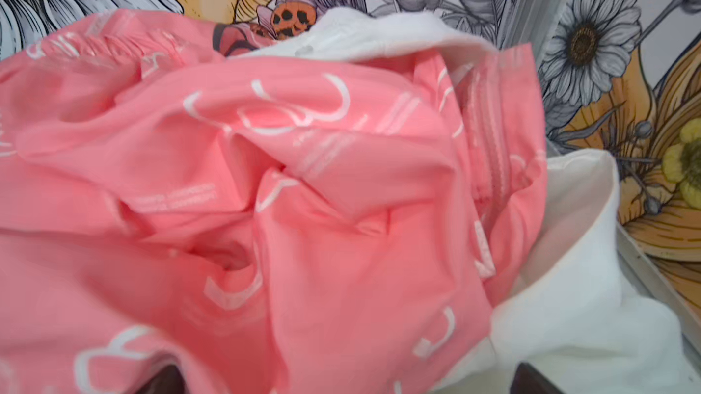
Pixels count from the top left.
Q: How far is the coral-pink cloth at pixel column 157, row 203 from where the fingertips are (mm)? Reply in plain English.
A: About 78 mm from the coral-pink cloth at pixel column 157, row 203.
